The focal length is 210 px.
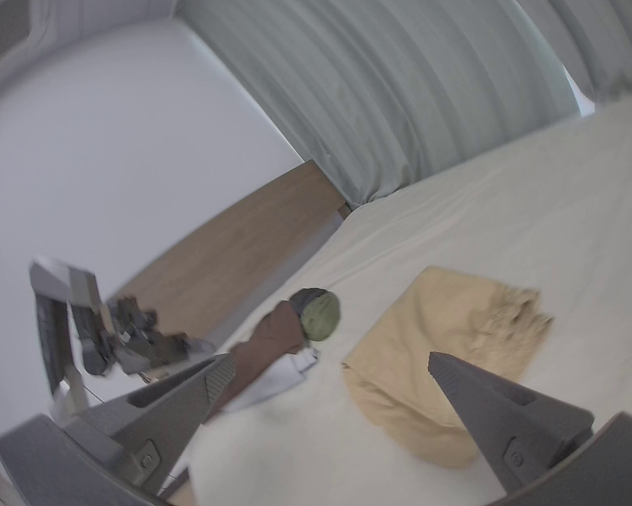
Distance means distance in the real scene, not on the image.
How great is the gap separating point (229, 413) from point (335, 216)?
1.236 meters

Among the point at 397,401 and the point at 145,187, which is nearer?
the point at 397,401

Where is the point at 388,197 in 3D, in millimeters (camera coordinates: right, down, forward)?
(426, -328, 1190)

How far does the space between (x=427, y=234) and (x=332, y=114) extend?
1.007 m

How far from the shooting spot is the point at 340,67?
2.943ft

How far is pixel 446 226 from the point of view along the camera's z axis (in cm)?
50.5

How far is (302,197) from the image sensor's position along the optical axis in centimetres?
129.0

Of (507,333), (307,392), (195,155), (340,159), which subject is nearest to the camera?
(507,333)

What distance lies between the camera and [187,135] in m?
1.035

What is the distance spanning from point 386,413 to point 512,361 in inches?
6.34

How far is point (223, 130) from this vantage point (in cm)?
116.8

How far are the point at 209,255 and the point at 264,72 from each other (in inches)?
48.30

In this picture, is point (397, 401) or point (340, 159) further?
point (340, 159)

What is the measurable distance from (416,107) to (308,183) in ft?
2.544

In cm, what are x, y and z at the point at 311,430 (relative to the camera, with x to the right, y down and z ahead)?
(-1.2, 28.2, 27.6)

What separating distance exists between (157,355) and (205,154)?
116.3 centimetres

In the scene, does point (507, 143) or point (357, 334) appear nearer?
point (357, 334)

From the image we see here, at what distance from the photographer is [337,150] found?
4.170 ft

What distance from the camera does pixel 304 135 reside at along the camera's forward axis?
1.313m

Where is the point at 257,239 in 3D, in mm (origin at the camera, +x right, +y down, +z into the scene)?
(-303, -70, 1082)

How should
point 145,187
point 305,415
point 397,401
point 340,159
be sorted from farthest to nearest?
point 340,159 > point 145,187 > point 305,415 > point 397,401

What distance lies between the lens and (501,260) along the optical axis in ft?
0.943

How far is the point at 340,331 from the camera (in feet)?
1.510
